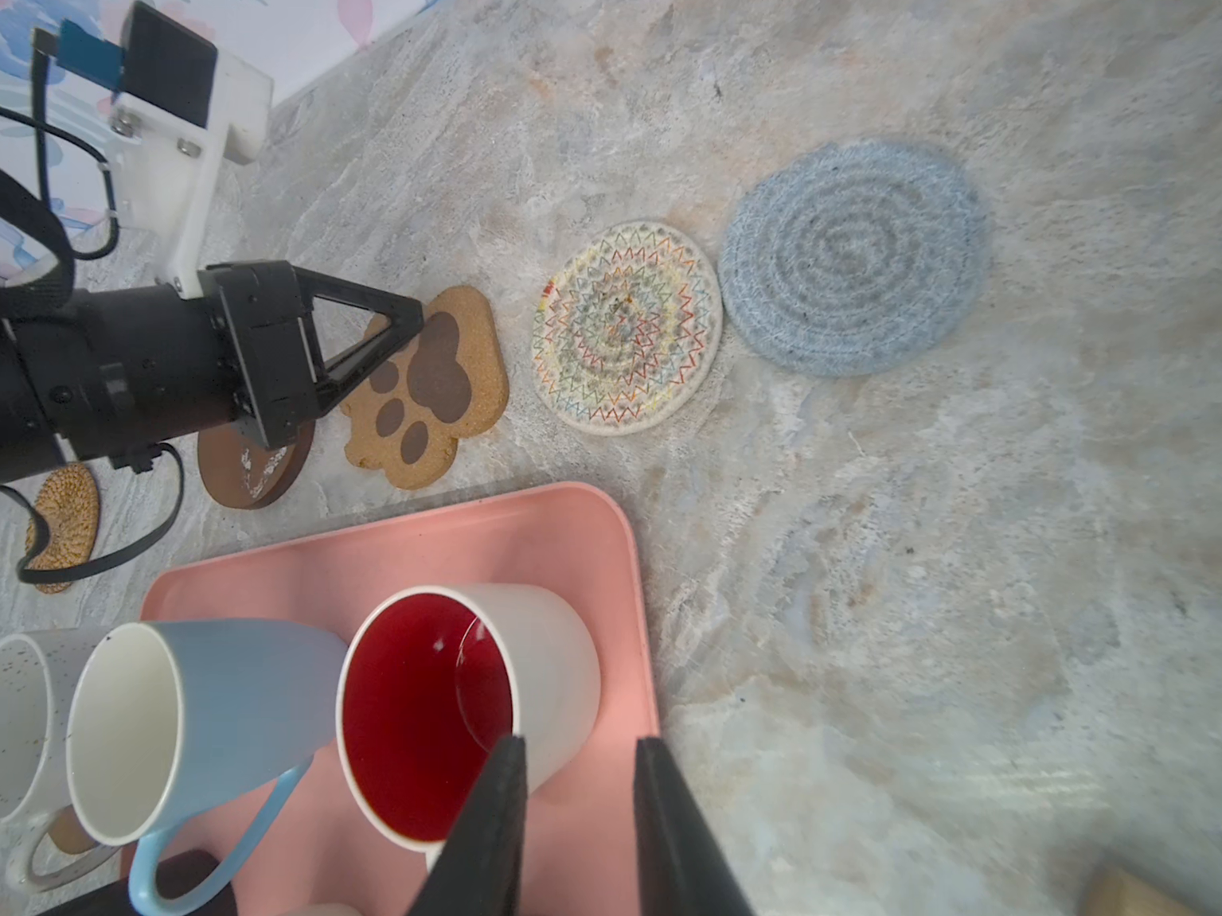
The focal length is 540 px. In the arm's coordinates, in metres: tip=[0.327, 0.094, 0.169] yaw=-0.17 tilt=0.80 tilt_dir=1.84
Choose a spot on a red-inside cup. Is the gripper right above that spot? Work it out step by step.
Red-inside cup: pixel (415, 757)
Spot straight below the gripper: (732, 669)
Offset right in the picture ≈ -0.128 m
Offset up in the picture ≈ -0.034 m
Picture right, in the arm's axes = (cos(yaw), sin(yaw)) = (cos(-0.17), sin(-0.17)) = (0.986, -0.169)
Picture up, in the arm's axes = (-sin(yaw), cos(yaw)) = (0.169, 0.986)
Move = offset right * picture right + offset up * picture up = -0.128 * (0.986, -0.169) + (-0.034) * (0.169, 0.986) = (-0.132, -0.012) m
New position = tip + move = (0.327, 0.094) + (-0.132, -0.012) = (0.195, 0.082) m
Distance to move = sqrt((-0.132)^2 + (-0.012)^2) = 0.133 m
Lined up (within 0.02 m)? 0.133 >= 0.02, so no
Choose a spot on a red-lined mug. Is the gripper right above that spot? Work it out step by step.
Red-lined mug: pixel (473, 664)
Spot straight below the gripper: (732, 669)
Offset right in the picture ≈ -0.127 m
Offset up in the picture ≈ -0.003 m
Picture right, in the arm's axes = (cos(yaw), sin(yaw)) = (cos(-0.17), sin(-0.17)) = (0.986, -0.169)
Picture up, in the arm's axes = (-sin(yaw), cos(yaw)) = (0.169, 0.986)
Move = offset right * picture right + offset up * picture up = -0.127 * (0.986, -0.169) + (-0.003) * (0.169, 0.986) = (-0.126, 0.019) m
New position = tip + move = (0.327, 0.094) + (-0.126, 0.019) = (0.201, 0.113) m
Distance to move = sqrt((-0.126)^2 + 0.019^2) = 0.127 m
Lined up (within 0.02 m)? 0.127 >= 0.02, so no
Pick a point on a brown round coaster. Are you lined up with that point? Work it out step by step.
Brown round coaster: pixel (244, 475)
Spot straight below the gripper: (732, 669)
Offset right in the picture ≈ -0.326 m
Offset up in the picture ≈ 0.105 m
Picture right, in the arm's axes = (cos(yaw), sin(yaw)) = (cos(-0.17), sin(-0.17)) = (0.986, -0.169)
Picture up, in the arm's axes = (-sin(yaw), cos(yaw)) = (0.169, 0.986)
Move = offset right * picture right + offset up * picture up = -0.326 * (0.986, -0.169) + 0.105 * (0.169, 0.986) = (-0.304, 0.159) m
New position = tip + move = (0.327, 0.094) + (-0.304, 0.159) = (0.023, 0.253) m
Distance to move = sqrt((-0.304)^2 + 0.159^2) = 0.343 m
Lined up (within 0.02 m)? 0.343 >= 0.02, so no
